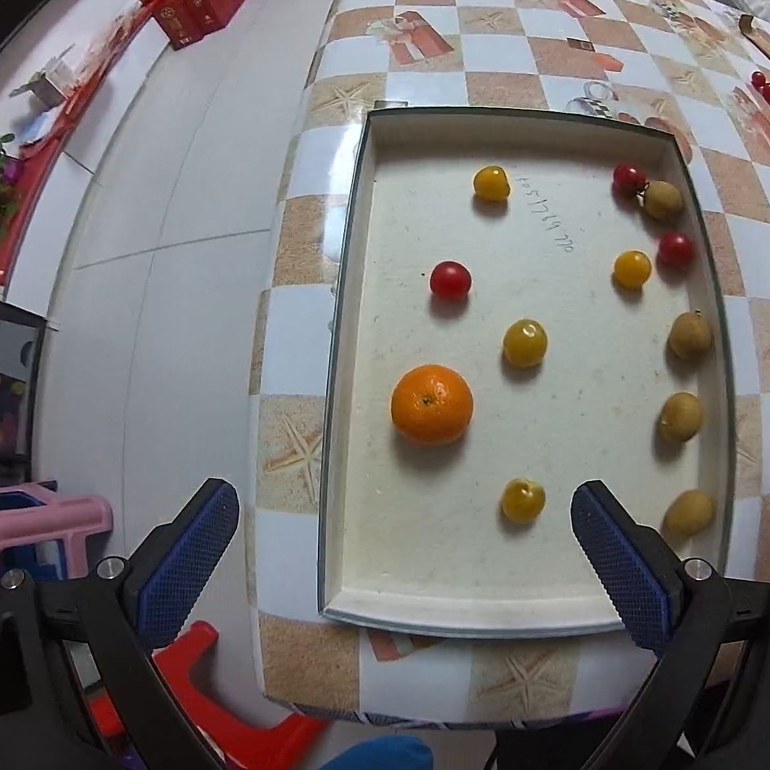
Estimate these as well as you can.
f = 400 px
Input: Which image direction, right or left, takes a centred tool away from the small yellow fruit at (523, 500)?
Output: Left.
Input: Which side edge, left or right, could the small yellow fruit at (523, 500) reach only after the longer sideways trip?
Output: Left.
